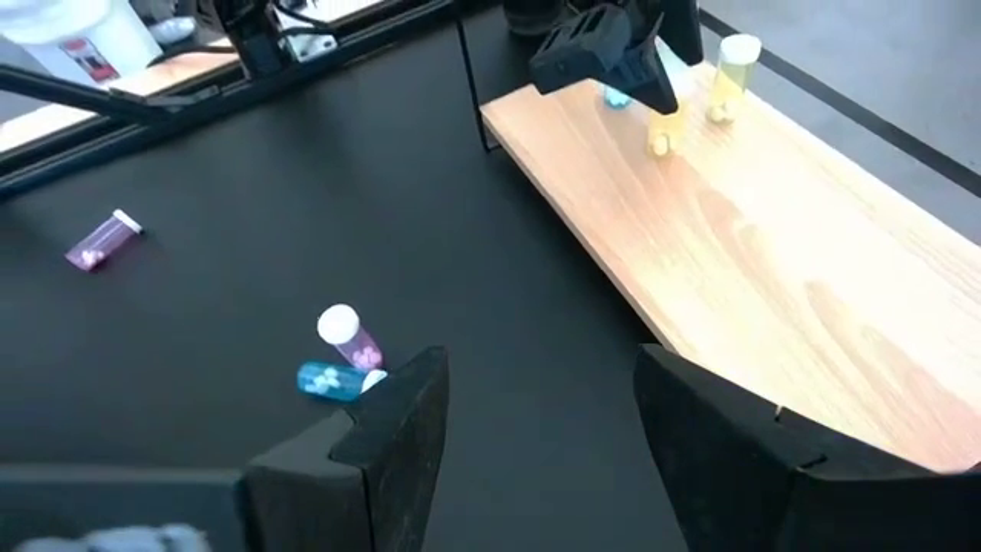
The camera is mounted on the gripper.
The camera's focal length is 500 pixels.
### Tell me whether the blue bottle at x=334, y=382 or the pink bottle at x=342, y=331 is closer to the end effector's fingertips.
the pink bottle

### Determine the lateral and vertical displacement of the end effector required to align it with the yellow bottle at x=741, y=48 in the gripper frame.
right by 167 mm, then up by 86 mm

### Forward distance along the gripper's pointing direction, fingertips to the yellow bottle at x=741, y=48?
293 mm

